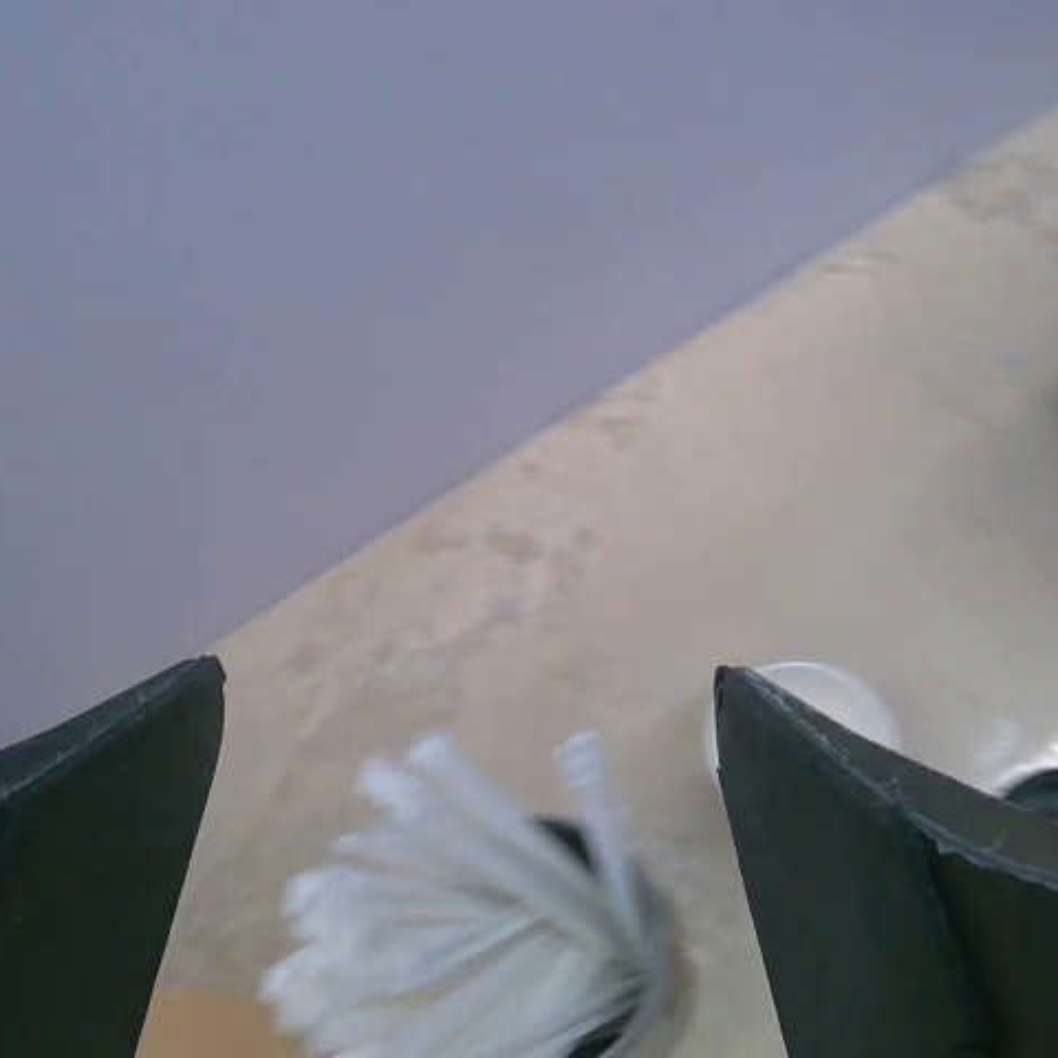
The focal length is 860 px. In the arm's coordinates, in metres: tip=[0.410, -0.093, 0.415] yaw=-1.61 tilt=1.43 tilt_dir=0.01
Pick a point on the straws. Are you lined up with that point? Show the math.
Straws: at (479, 926)
Spot straight below the gripper: (713, 964)
Gap right in the image ≈ -0.082 m
Gap up in the image ≈ 0.000 m
Image right, in the arm's axes = (cos(yaw), sin(yaw)) = (cos(-1.61), sin(-1.61)) = (-0.039, -0.999)
Image up, in the arm's axes = (-sin(yaw), cos(yaw)) = (0.999, -0.039)
Move = gap right × image right + gap up × image up = -0.082 × (-0.039, -0.999) + 0.000 × (0.999, -0.039) = (0.003, 0.082) m
Goal = tip + move = (0.410, -0.093) + (0.003, 0.082) = (0.413, -0.011) m
Length of the move = √(0.003² + 0.082²) = 0.082 m
Lined up (within 0.02 m)? 0.082 ≥ 0.02, so no
